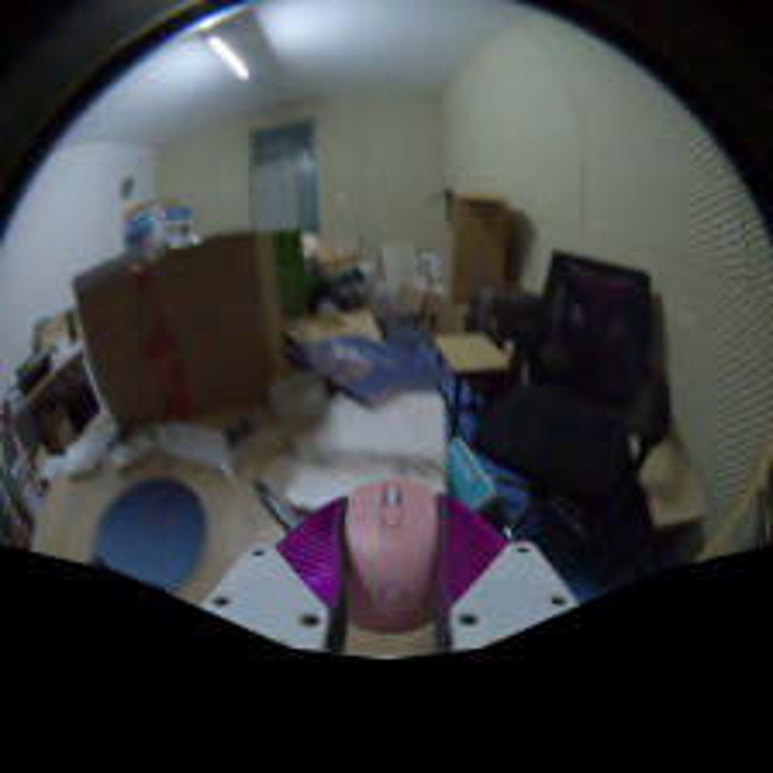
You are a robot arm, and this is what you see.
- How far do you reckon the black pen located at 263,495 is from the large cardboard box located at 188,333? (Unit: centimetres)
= 31.2
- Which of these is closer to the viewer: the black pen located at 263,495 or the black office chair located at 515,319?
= black pen
